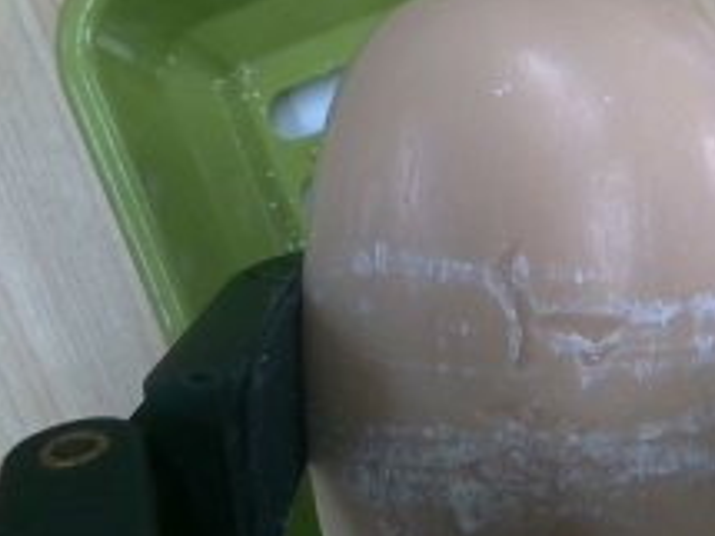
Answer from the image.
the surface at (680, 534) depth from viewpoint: 75 mm.
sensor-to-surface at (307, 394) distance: 90 mm.
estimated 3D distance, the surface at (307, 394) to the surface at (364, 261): 20 mm.
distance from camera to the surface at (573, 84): 73 mm.
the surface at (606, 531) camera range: 74 mm.
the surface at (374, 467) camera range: 82 mm.
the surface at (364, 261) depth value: 80 mm.
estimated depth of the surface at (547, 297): 72 mm.
